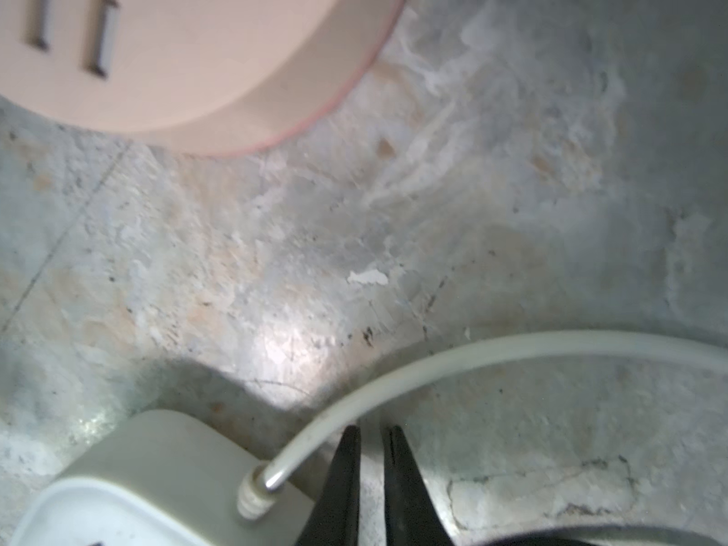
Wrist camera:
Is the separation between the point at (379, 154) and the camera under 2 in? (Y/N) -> N.
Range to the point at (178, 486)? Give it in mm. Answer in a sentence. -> The point at (178, 486) lies at roughly 82 mm from the camera.
